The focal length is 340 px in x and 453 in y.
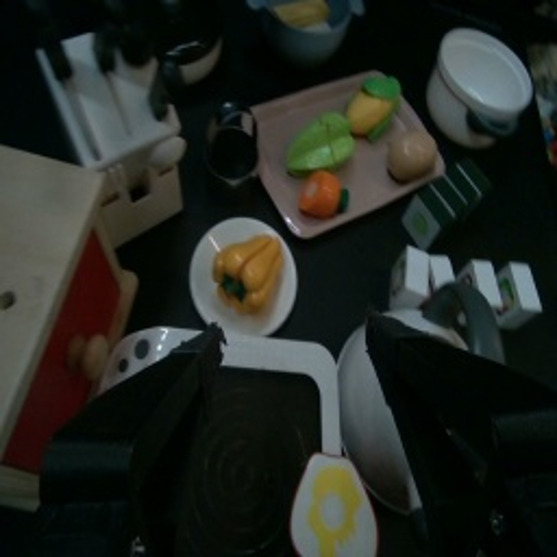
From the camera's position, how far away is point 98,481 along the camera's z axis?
69mm

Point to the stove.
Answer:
(240, 447)

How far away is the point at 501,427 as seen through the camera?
71 millimetres

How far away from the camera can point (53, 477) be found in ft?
0.23

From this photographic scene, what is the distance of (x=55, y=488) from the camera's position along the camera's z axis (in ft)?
0.23

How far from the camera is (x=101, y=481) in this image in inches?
2.71
